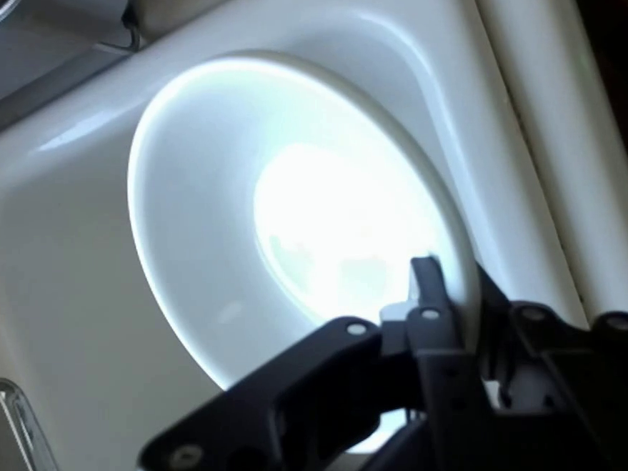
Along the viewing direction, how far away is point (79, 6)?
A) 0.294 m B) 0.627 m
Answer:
A
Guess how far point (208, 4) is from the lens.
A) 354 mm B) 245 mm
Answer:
A
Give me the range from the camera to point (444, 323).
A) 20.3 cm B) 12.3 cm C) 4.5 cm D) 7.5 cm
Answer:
B
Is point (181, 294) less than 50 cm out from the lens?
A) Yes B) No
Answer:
A
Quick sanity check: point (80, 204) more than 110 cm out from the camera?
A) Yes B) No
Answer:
B
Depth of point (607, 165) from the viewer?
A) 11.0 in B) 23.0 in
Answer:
A
